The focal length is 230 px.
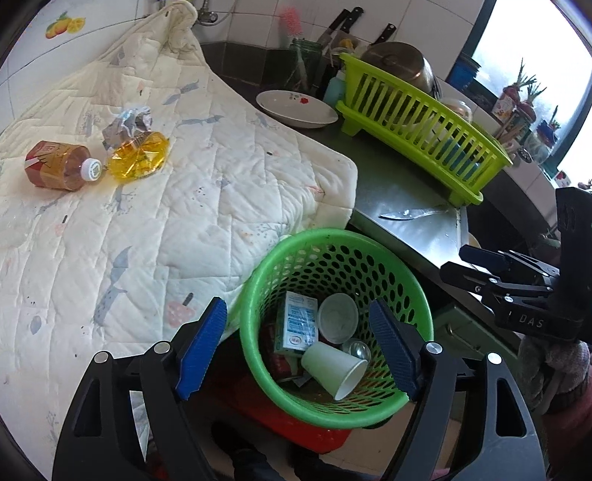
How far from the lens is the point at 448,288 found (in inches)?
12.53

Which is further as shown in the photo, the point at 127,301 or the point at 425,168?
the point at 425,168

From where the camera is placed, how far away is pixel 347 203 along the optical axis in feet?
1.052

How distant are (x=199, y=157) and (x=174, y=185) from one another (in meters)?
0.067

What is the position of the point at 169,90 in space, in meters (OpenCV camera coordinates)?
(-0.264, -0.311, 0.354)

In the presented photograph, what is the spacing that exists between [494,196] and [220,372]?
91.9 cm

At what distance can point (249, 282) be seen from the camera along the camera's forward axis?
10.16 inches

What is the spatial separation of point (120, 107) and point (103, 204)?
0.786 feet

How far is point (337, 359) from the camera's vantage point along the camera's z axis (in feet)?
0.989

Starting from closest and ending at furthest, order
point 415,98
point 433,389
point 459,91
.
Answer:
point 433,389
point 415,98
point 459,91

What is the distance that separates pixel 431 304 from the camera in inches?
14.36

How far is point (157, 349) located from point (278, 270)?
25.8 centimetres

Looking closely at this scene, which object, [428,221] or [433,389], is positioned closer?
[433,389]

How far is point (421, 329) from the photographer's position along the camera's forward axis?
286 millimetres

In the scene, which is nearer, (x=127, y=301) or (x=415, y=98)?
(x=127, y=301)

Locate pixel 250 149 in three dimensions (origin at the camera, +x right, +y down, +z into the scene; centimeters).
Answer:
(-7.1, -14.2, 33.8)

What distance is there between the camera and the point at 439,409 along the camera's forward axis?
0.138ft

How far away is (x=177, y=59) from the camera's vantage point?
1.109ft

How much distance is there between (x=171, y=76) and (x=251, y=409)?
0.701 m

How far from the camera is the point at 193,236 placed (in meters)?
0.229

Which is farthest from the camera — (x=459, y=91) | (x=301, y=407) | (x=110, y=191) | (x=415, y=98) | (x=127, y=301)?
(x=459, y=91)

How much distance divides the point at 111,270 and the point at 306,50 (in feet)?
2.230

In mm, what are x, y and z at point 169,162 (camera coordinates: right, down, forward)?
(-181, -111, 283)
